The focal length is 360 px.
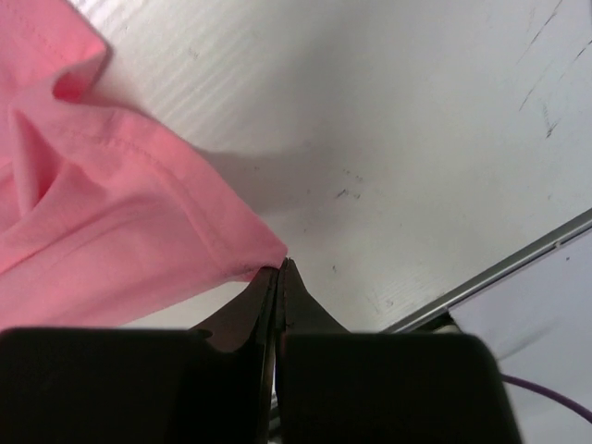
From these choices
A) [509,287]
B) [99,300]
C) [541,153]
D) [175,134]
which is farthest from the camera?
[509,287]

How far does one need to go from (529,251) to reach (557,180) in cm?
5.7

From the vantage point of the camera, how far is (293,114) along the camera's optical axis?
0.570ft

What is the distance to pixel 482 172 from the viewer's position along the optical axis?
21.4 centimetres

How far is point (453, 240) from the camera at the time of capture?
242mm

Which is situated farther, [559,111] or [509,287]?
[509,287]

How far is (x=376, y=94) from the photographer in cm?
17.6

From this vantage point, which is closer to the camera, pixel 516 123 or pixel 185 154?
pixel 185 154

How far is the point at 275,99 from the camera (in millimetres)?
168

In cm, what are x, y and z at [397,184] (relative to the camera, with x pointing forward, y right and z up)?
(20.8, 5.8, 2.5)

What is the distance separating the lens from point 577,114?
20.3cm

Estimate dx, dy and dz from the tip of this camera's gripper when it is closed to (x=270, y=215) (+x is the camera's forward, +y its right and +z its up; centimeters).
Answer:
(5.5, -0.8, 2.3)

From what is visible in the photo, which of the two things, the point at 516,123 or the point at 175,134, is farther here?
the point at 516,123

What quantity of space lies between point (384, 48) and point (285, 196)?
0.087m

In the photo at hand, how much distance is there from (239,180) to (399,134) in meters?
0.087

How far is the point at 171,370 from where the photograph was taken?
3.2 centimetres

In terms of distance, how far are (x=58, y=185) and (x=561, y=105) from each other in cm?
26.0

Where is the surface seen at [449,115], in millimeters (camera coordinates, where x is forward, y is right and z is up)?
(189, 80, 59)

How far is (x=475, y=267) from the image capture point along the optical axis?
0.858ft

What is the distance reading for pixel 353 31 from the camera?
15.8cm

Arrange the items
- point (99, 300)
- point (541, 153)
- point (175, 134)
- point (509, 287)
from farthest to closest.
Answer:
point (509, 287), point (541, 153), point (99, 300), point (175, 134)

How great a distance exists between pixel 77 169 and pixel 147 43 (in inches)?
2.51

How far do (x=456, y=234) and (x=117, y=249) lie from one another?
0.204 meters

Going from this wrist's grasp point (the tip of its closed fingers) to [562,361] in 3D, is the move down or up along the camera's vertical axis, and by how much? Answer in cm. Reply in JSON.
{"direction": "down", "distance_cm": 12.0}

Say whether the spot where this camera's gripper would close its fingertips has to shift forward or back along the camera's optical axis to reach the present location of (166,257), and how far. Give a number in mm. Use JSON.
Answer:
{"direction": "forward", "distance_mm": 37}

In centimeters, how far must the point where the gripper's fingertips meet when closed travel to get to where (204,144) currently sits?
7.2

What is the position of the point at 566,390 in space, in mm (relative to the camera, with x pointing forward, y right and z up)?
(405, 305, -184)
